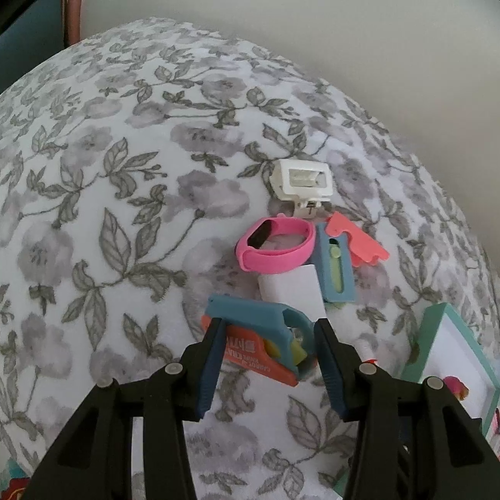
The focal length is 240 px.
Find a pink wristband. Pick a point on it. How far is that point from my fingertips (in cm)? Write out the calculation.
Where the fingertips would meet: pixel (267, 325), depth ≈ 13.1 cm
Pink wristband: pixel (252, 259), depth ≈ 15.9 cm
Forward = object depth − fingertip depth = 15.9 − 13.1 = 2.8 cm
Right of the fingertips ≈ -1.0 cm
Down from the fingertips ≈ -3.8 cm
Distance = √(forward² + right² + down²) = √(2.8² + (-1.0)² + (-3.8)²) = 4.8 cm
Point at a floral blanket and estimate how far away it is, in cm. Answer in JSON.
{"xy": [115, 176], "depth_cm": 17.4}
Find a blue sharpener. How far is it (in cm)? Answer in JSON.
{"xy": [331, 261], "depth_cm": 19.0}
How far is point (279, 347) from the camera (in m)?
0.099
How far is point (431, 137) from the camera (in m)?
0.307
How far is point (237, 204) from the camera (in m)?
0.199
